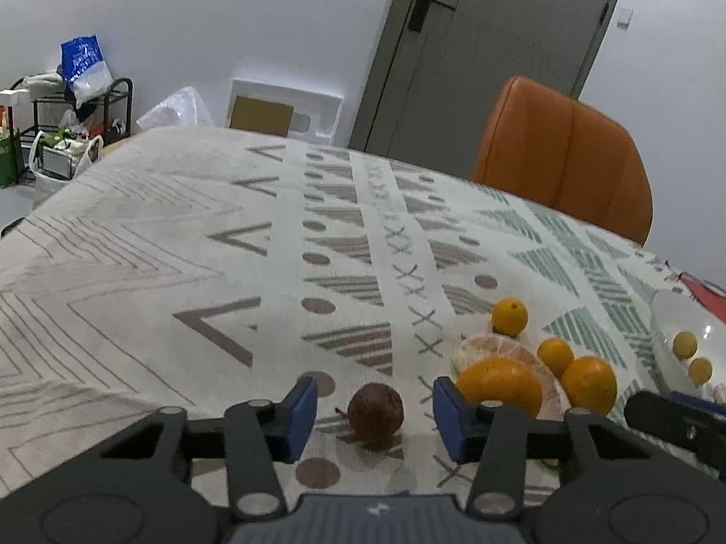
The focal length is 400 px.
Input: depth of the dark brown fruit seen at (x=376, y=416)
A. 0.165 meters
B. 0.359 meters
Output: A.
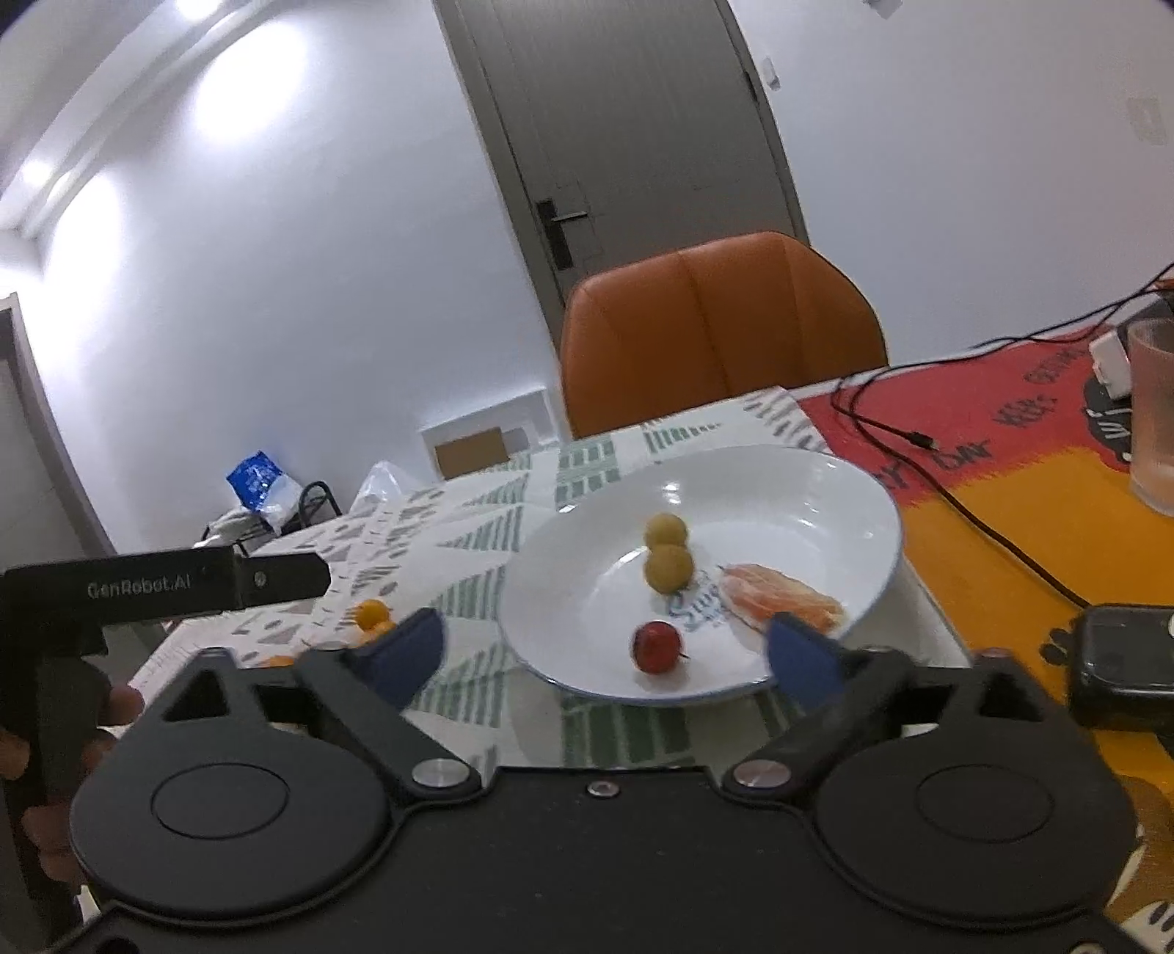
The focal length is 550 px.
Input: depth of the yellow-green round fruit seen at (x=670, y=564)
A. 0.135 meters
B. 0.287 meters
C. 0.064 meters
D. 0.609 meters
Output: B.
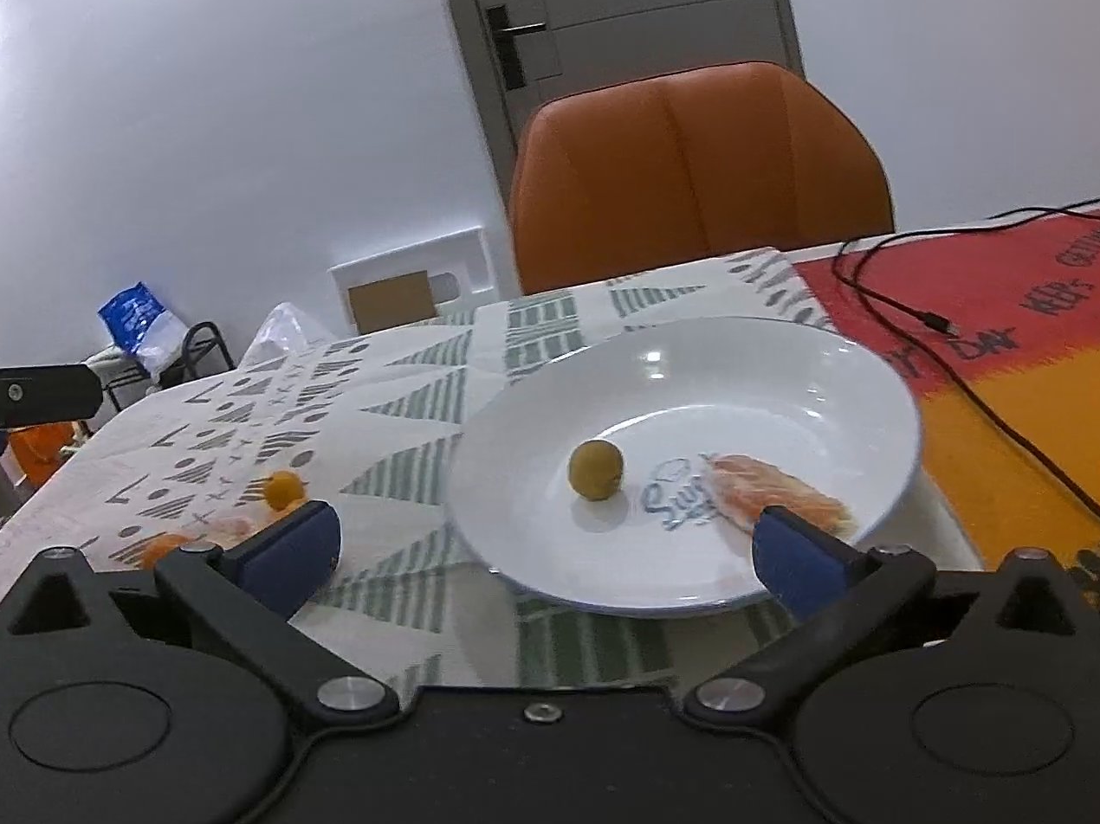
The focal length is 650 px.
Input: depth of the white plate seen at (x=805, y=401)
A. 0.296 meters
B. 0.434 meters
Output: A.
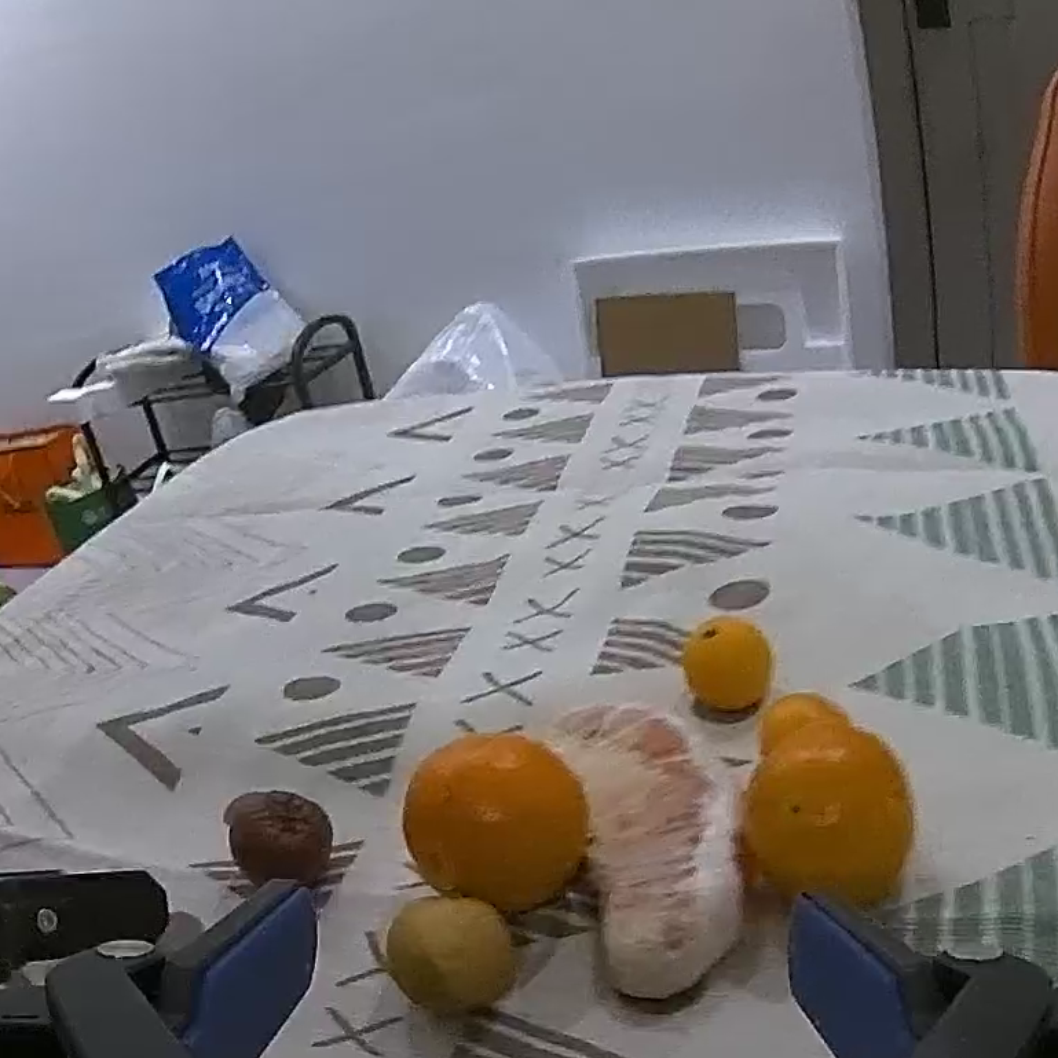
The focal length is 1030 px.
Input: depth of the yellow-green fruit seen at (x=453, y=959)
A. 0.202 meters
B. 0.124 meters
Output: A.
